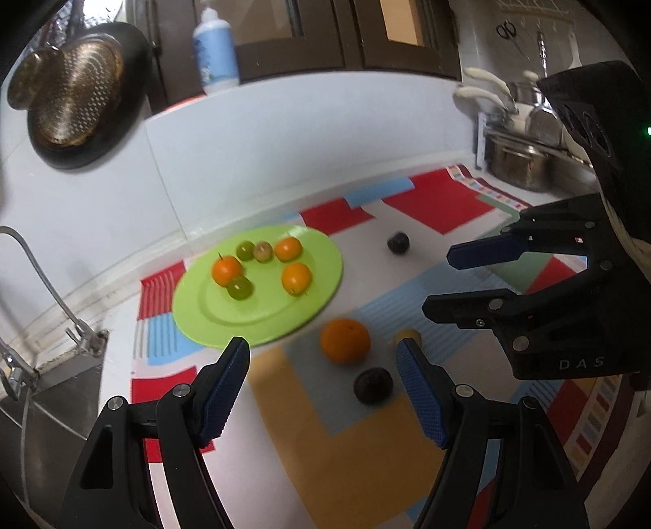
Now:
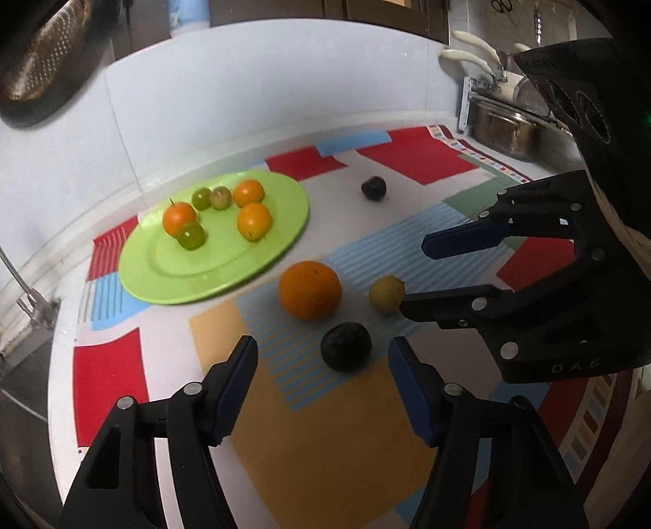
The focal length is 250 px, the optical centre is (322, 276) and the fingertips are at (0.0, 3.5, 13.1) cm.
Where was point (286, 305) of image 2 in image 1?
[325, 352]
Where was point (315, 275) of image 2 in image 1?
[349, 330]
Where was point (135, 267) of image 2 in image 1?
[188, 312]
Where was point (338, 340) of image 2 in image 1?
[366, 380]
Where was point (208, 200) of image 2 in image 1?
[251, 253]
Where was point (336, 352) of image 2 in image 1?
[364, 388]
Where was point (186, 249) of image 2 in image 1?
[235, 298]
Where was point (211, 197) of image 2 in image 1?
[255, 252]
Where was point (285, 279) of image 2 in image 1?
[324, 332]
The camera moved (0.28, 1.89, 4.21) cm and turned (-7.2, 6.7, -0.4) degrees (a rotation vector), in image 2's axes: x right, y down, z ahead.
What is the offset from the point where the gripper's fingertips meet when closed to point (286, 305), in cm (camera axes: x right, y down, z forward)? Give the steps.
Match in image 1: (325, 352)
Lens distortion: too large to triangulate
Estimated depth ≈ 15.7 cm
Right of the camera = (x - centre x) × depth / focal length = (286 - 322) × 15.7 / 250 = -2.3 cm
Down from the camera = (y - centre y) × depth / focal length = (305 - 276) × 15.7 / 250 = 1.8 cm
Offset = (right, down, depth) - fingertips = (-2.3, 1.8, 15.7) - (0.0, 3.5, 13.1) = (-2.3, -1.7, 2.6) cm
Between the fingers? no
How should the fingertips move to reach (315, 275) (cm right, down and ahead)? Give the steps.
Match in image 1: (349, 330)
Lens distortion: small
Without the rotation = (349, 330) rotated by (7.2, -6.7, 0.4) degrees = (319, 298)
Parallax in y = 298 - 275 = 23 px
Pixels from centre = 298 - 276 = 22 px
Depth = (focal length × move down - pixels from centre × move ahead) / parallax = (250 × 1.89 - 22 × 4.21) / 23 = (472.5 - 92.62) / 23 = 379.88 / 23 = 16.5 cm
Right of the camera = (x - centre x) × depth / focal length = (315 - 322) × 16.5 / 250 = -0.5 cm
Down from the camera = (y - centre y) × depth / focal length = (275 - 276) × 16.5 / 250 = -0.1 cm
Offset = (right, down, depth) - fingertips = (-0.5, -0.1, 16.5) - (0.0, 3.5, 13.1) = (-0.5, -3.6, 3.4) cm
Between the fingers? no
